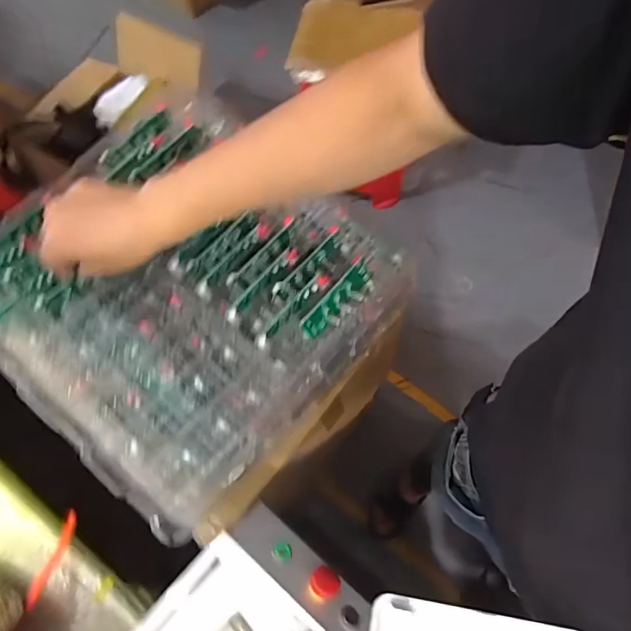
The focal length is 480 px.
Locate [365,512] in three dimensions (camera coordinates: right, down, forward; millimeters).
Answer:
(136, 537, 1245)

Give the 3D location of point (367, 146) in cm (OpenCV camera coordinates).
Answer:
(4.2, -13.2, 39.2)

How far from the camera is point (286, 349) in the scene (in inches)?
20.34

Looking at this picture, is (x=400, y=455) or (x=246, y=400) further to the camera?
(x=400, y=455)

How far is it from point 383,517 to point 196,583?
0.917 metres

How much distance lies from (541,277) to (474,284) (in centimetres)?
20.5

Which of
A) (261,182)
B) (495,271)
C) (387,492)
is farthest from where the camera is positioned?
(495,271)

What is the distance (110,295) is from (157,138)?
200mm

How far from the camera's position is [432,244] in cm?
153.0

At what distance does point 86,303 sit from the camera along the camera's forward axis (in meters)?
0.539

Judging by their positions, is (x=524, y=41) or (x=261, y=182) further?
(x=261, y=182)

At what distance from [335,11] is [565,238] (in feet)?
3.044

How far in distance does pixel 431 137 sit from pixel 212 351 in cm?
30.7

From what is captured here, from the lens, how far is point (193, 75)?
1751mm

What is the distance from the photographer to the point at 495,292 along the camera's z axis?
150.2 cm

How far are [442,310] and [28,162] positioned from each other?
1.262 meters

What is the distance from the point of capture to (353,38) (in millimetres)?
1393

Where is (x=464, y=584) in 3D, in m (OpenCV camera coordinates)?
(0.387, 0.697, 1.161)

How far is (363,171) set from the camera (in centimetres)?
41.1

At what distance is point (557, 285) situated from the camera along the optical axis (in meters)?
1.463

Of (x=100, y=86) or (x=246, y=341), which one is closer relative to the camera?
(x=246, y=341)

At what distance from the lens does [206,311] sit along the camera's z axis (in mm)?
532

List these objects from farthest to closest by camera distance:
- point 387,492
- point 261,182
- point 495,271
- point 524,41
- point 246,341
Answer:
point 495,271, point 387,492, point 246,341, point 261,182, point 524,41
